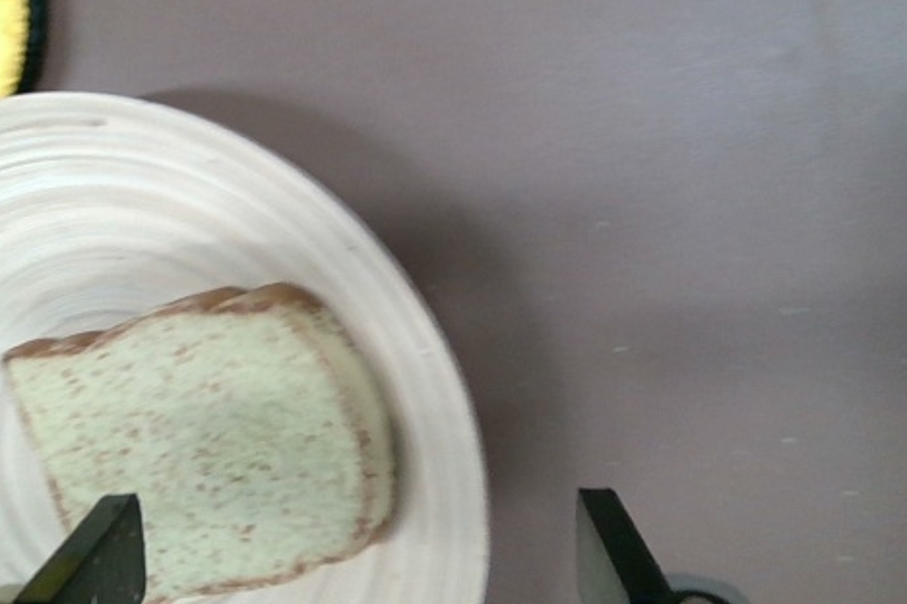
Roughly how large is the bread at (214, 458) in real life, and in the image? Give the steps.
Real span ≈ 11.0 cm
Opposite edges: (171, 304), (251, 587)
Span in the image = sqrt((251 - 171)^2 + (587 - 304)^2) = 294 px
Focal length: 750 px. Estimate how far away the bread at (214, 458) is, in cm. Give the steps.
Distance = focal length * real span / span in the image = 750 * 11.0 / 294 = 28.1 cm
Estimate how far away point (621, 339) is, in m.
0.273
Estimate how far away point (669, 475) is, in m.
0.274
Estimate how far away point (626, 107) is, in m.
0.266
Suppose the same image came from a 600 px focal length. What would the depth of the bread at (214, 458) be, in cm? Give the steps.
Distance = focal length * real span / span in the image = 600 * 11.0 / 294 = 22.4 cm
